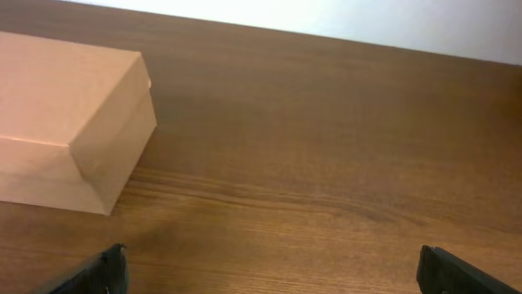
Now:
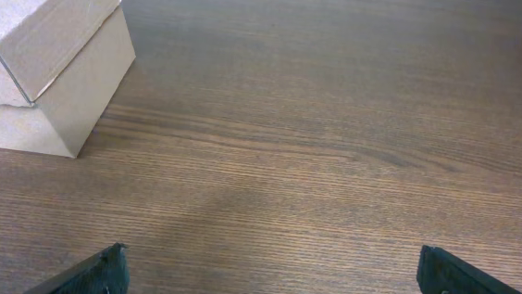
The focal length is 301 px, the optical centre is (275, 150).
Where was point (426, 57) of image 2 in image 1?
[403, 119]
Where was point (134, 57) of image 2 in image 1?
[156, 125]
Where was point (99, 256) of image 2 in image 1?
on the gripper
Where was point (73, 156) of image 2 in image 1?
[107, 213]
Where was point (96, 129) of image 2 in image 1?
[125, 189]
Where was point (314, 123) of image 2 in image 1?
[305, 183]
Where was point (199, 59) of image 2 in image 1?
[209, 126]
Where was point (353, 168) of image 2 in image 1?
[337, 223]
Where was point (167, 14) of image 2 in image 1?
[183, 84]
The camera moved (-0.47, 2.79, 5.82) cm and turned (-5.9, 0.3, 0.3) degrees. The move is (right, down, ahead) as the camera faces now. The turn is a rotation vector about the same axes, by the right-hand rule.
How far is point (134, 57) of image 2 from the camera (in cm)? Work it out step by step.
Same point in image 1: (156, 125)
Lens distortion: small
Corrected for the turn = (156, 125) rotated by (5.9, -0.3, -0.3) degrees = (152, 94)
Parallax in y = 94 - 57 = 37 px
Pixels from centre = 94 - 150 = -56 px
Depth = (focal length × move down - pixels from centre × move ahead) / parallax = (301 × 2.79 - (-56) × 5.82) / 37 = (839.79 - (-325.92)) / 37 = 1165.71 / 37 = 31.5 cm
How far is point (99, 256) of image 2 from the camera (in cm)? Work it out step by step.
Same point in image 1: it moves with the camera, so can't triangulate
Depth ≈ 8.1 cm
